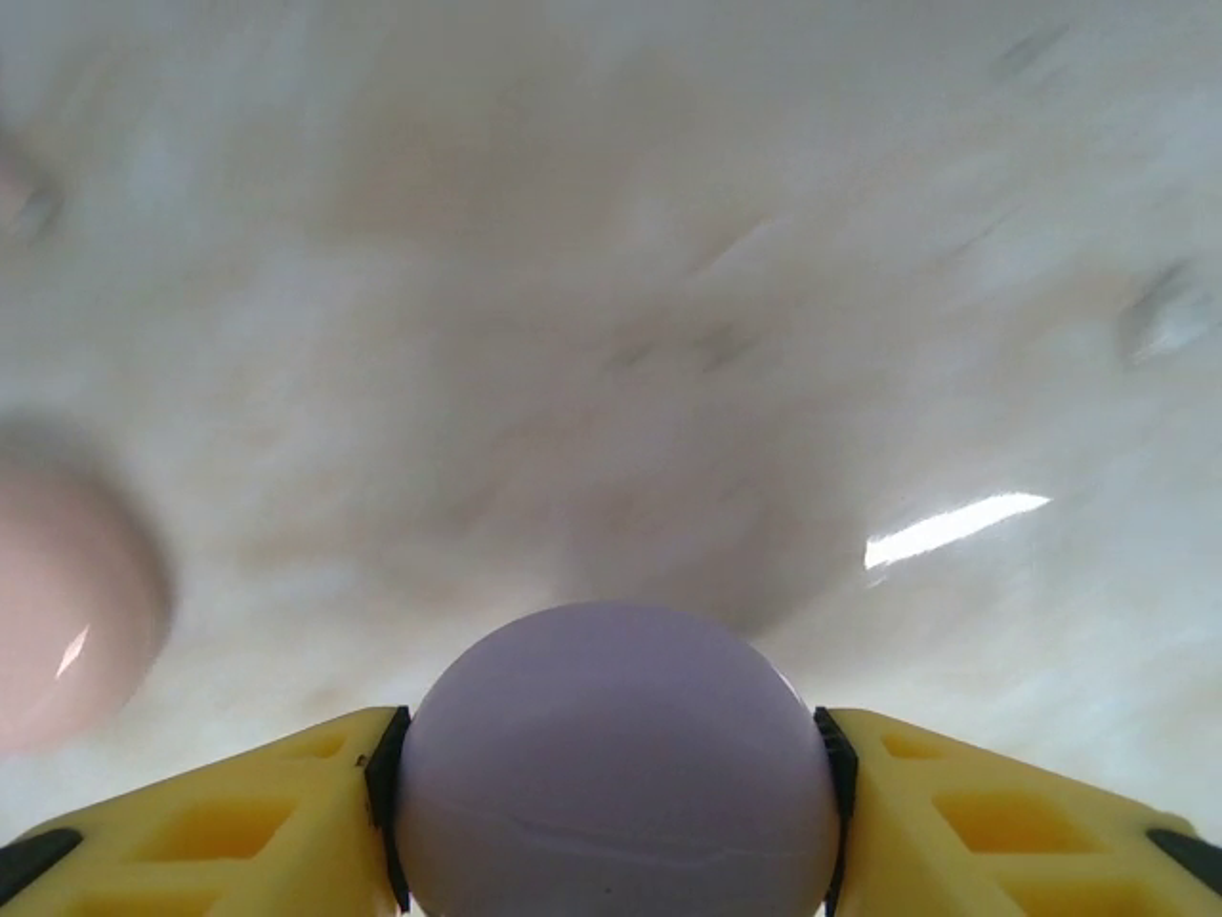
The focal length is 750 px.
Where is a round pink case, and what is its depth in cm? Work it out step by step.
Pixel: (67, 602)
Edges: (85, 486), (85, 728)
Size in the image = 728 - 486 = 242 px
True size ≈ 4.1 cm
Distance = focal length * true size / size in the image = 750 * 4.1 / 242 = 12.7 cm
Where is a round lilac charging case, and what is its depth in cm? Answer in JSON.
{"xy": [615, 736], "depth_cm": 7.4}
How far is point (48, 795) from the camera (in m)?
0.148
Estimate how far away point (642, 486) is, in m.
0.121
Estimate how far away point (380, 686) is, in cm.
13.5
